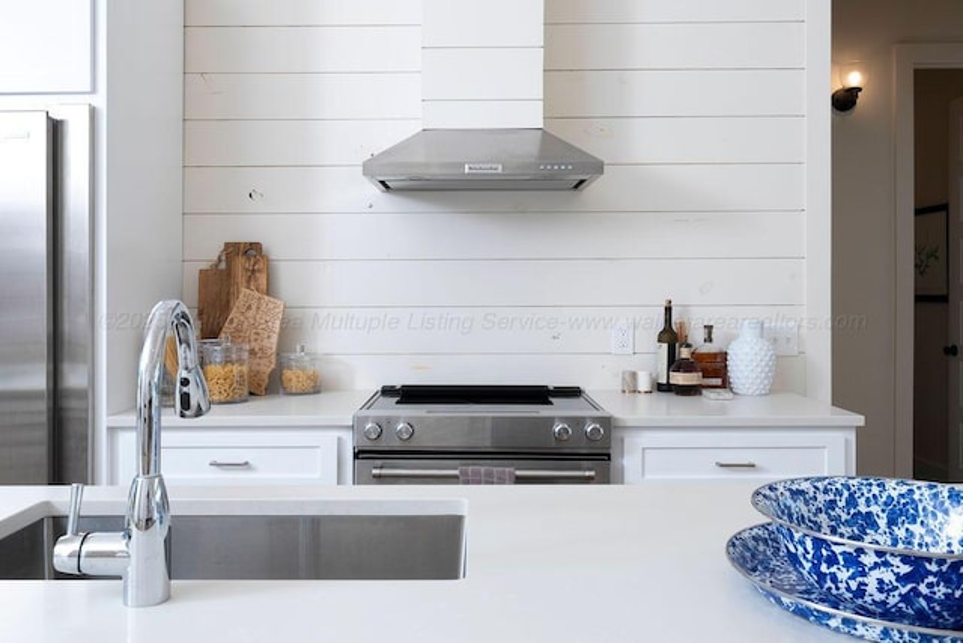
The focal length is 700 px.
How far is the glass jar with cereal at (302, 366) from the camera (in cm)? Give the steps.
Edge pixels: (299, 343), (299, 394)
Real span ≈ 18.1 cm
Apparent span = 394 - 343 = 51 px
Depth = focal length * real span / apparent span = 700 * 18.1 / 51 = 248.4 cm
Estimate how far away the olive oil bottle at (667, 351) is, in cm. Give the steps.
Edge pixels: (668, 298), (667, 391)
Real span ≈ 33.6 cm
Apparent span = sqrt((668 - 667)^2 + (391 - 298)^2) = 93 px
Depth = focal length * real span / apparent span = 700 * 33.6 / 93 = 252.9 cm
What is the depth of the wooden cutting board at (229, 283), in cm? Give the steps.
Edge pixels: (261, 244), (203, 337)
Real span ≈ 40.7 cm
Apparent span = sqrt((261 - 203)^2 + (337 - 244)^2) = 110 px
Depth = focal length * real span / apparent span = 700 * 40.7 / 110 = 259.0 cm
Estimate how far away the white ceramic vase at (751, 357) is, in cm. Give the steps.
Edge pixels: (751, 319), (751, 396)
Real span ≈ 26.9 cm
Apparent span = 396 - 319 = 77 px
Depth = focal length * real span / apparent span = 700 * 26.9 / 77 = 244.5 cm
